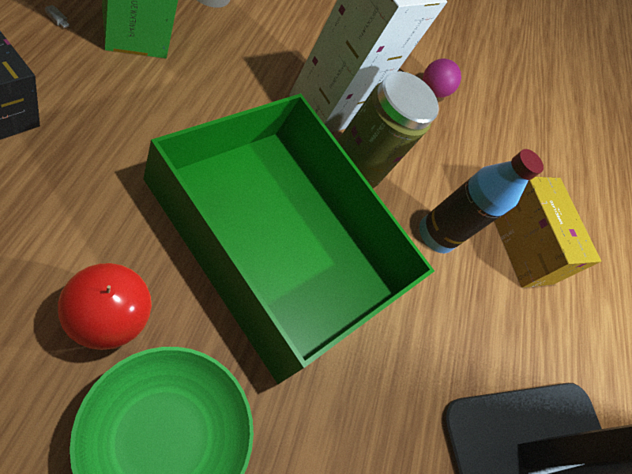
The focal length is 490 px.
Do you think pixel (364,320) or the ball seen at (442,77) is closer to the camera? pixel (364,320)
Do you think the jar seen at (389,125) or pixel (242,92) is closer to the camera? the jar seen at (389,125)
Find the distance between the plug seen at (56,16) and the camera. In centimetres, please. around 54.7 cm
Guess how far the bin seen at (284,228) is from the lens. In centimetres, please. around 54.4 cm
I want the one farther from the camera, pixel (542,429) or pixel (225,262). pixel (542,429)
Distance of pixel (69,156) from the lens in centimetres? around 48.7 cm
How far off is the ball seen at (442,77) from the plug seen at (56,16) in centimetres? around 50.7 cm
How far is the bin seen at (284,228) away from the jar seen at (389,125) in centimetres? around 15.8 cm
